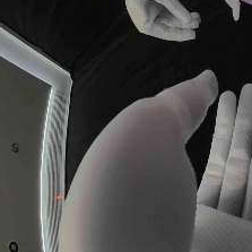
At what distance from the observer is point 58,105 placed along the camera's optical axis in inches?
56.73

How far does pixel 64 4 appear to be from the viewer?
1081 mm

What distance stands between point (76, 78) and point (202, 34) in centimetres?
122.6

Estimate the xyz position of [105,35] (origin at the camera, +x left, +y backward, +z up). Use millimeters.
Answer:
(204, -1265, 600)

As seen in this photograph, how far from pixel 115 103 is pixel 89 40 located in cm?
66.6

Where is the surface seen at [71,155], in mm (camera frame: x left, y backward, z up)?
(463, -1301, -187)

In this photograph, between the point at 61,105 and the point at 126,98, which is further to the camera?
the point at 61,105

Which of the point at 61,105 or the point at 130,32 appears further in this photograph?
the point at 61,105

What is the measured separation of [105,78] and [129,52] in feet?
0.79

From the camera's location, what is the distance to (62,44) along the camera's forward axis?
1.36 metres

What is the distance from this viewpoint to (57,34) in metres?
1.28

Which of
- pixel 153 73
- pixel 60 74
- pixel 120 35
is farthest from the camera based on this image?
pixel 60 74

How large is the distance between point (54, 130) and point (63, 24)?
27.90 inches

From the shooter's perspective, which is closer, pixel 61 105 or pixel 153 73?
pixel 153 73

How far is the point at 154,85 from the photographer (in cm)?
78.2

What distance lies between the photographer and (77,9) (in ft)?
3.68

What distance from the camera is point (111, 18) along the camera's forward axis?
1.19 m

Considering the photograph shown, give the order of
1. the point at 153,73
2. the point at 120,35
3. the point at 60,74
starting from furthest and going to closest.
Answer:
the point at 60,74, the point at 120,35, the point at 153,73

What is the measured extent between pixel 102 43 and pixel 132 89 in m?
0.61

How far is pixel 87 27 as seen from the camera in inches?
49.11

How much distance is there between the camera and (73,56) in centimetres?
145.8

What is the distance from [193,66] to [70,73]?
1.31m

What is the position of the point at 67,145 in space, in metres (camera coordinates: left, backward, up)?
(0.536, -1.393, -0.129)
